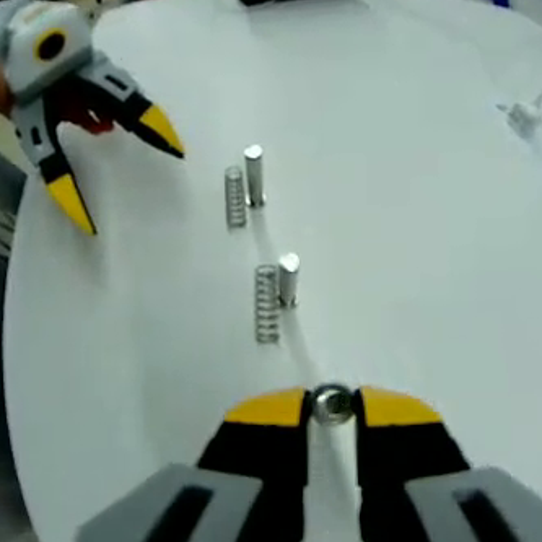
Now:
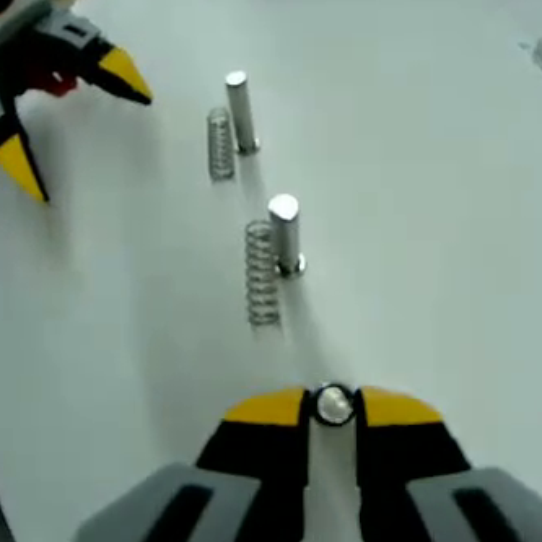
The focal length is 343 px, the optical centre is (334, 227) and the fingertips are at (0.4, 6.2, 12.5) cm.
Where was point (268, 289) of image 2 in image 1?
[271, 315]
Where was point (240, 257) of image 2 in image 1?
[250, 291]
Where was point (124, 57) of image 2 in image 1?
[160, 114]
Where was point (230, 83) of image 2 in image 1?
[248, 156]
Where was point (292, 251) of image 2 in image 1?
[290, 290]
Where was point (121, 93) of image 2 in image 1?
[157, 145]
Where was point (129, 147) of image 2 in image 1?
[158, 189]
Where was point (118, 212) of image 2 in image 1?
[150, 246]
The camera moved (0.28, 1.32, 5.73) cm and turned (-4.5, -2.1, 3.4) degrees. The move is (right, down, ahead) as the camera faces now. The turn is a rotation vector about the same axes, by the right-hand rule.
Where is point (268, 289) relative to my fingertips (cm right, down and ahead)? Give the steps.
In image 1: (271, 315)
Lens distortion: small
With the camera's turn undone = (271, 315) rotated by (4.5, 2.1, -3.4) degrees = (289, 290)
Parallax in x = 289 - 268 = 21 px
Pixels from centre = 289 - 334 = -45 px
Depth = (focal length * move right - pixels from centre * move ahead) / parallax = (343 * 0.28 - (-45) * 5.73) / 21 = (96.04 - (-257.85)) / 21 = 353.89 / 21 = 16.9 cm
Right of the camera = (x - centre x) * depth / focal length = (268 - 334) * 16.9 / 343 = -3.3 cm
Down from the camera = (y - centre y) * depth / focal length = (289 - 227) * 16.9 / 343 = 3.1 cm
From the fingertips = (right, down, depth) - fingertips = (-3.3, 3.1, 16.9) - (0.4, 6.2, 12.5) = (-3.7, -3.1, 4.4) cm
If I closed now, would that point be between the fingertips? no
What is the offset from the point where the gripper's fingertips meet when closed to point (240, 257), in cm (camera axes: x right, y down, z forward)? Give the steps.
In image 1: (250, 291)
Lens distortion: small
With the camera's turn undone = (250, 291) rotated by (4.5, 2.1, -3.4) degrees = (267, 267)
Parallax in x = 267 - 240 = 27 px
Pixels from centre = 267 - 334 = -67 px
Depth = (focal length * move right - pixels from centre * move ahead) / parallax = (343 * 0.28 - (-67) * 5.73) / 27 = (96.04 - (-383.91)) / 27 = 479.95 / 27 = 17.8 cm
Right of the camera = (x - centre x) * depth / focal length = (240 - 334) * 17.8 / 343 = -4.9 cm
Down from the camera = (y - centre y) * depth / focal length = (257 - 227) * 17.8 / 343 = 1.6 cm
From the fingertips = (right, down, depth) - fingertips = (-4.9, 1.6, 17.8) - (0.4, 6.2, 12.5) = (-5.3, -4.6, 5.3) cm
If I closed now, would that point be between the fingertips? no
